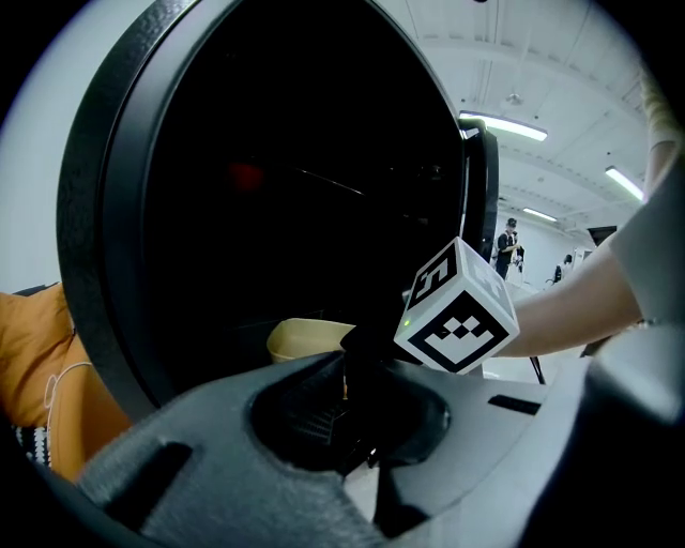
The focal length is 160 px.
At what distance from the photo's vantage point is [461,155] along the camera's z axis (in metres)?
0.200

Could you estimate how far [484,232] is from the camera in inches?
8.19

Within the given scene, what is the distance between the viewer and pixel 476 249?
217 mm

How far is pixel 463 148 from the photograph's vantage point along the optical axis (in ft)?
0.641
